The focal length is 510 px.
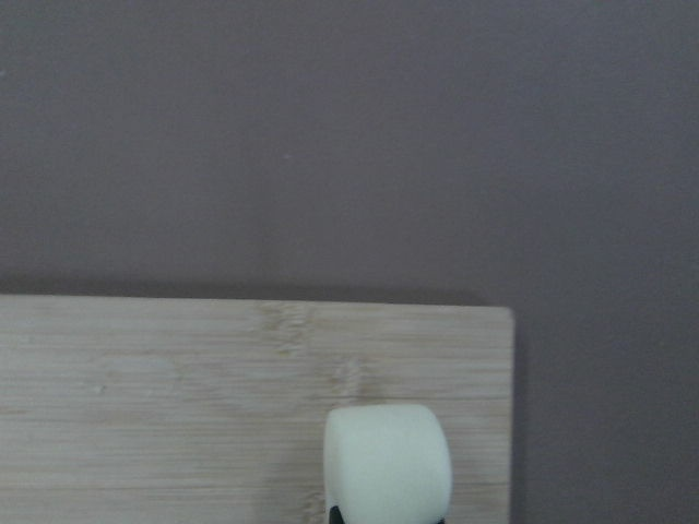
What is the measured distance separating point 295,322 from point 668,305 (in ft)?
0.529

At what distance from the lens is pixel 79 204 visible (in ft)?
0.645

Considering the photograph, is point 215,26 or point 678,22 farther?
point 678,22

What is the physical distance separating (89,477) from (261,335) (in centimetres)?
7.5

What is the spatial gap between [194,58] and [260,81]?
28mm

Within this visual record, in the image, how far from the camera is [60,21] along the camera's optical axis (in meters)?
0.201

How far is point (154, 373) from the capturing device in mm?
178

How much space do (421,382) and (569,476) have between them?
0.079m

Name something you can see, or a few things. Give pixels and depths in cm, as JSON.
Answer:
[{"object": "bun", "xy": [388, 464], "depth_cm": 13.6}]

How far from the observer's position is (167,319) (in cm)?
18.1

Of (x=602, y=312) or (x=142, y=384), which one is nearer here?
(x=142, y=384)

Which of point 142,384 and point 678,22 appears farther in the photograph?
point 678,22

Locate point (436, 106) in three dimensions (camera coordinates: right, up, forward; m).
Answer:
(0.036, 0.067, 0.215)

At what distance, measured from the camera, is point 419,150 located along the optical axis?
0.697ft

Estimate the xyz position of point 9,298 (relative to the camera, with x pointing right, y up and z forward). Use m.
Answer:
(-0.119, -0.012, 0.176)

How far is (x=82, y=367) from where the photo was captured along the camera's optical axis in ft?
0.578

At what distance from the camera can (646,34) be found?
0.745 ft

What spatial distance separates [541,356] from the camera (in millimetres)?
211
